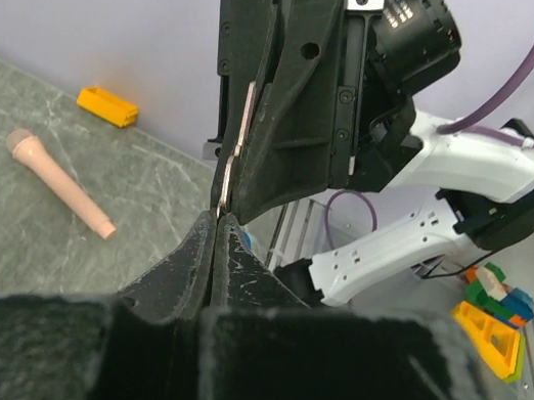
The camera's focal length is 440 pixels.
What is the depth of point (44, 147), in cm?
75.8
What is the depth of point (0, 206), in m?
0.660
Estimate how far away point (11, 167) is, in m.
0.710
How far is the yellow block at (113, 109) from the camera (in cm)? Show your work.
Actual size: about 11.3 cm
Edge pixels: (80, 92), (134, 120)
Size in the image = sqrt((134 - 80)^2 + (120 - 92)^2) = 61 px
Depth = focal length * actual size / size in the image = 440 * 11.3 / 61 = 81.5 cm
